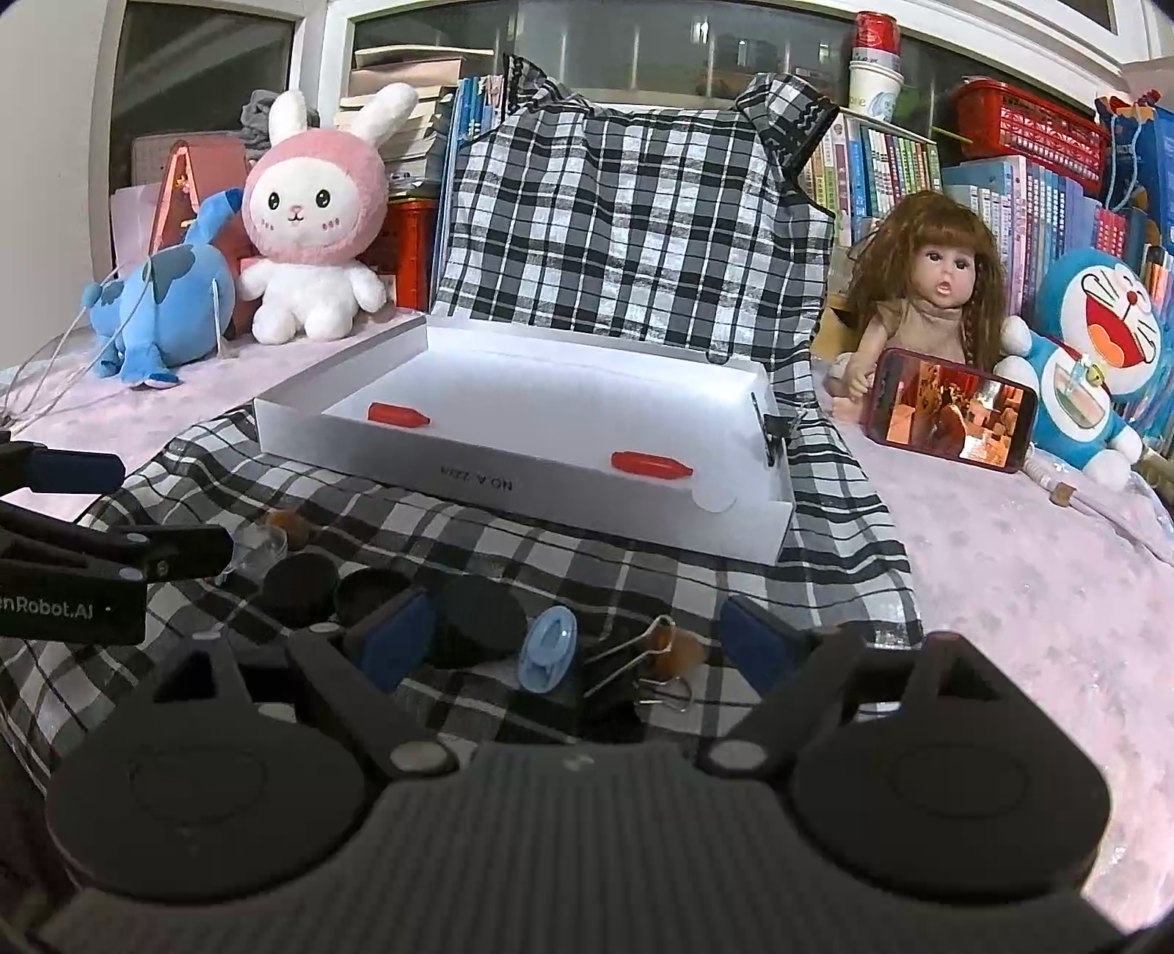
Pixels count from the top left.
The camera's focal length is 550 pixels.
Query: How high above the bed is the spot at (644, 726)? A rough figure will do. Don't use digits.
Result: zero centimetres
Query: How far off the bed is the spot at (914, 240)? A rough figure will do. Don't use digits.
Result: seventeen centimetres
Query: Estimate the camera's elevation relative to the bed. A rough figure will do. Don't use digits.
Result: fifteen centimetres
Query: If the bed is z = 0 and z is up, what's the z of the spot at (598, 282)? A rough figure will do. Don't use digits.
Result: seven centimetres
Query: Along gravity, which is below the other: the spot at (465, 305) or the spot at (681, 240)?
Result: the spot at (465, 305)
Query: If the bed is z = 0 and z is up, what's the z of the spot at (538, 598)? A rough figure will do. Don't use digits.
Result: zero centimetres
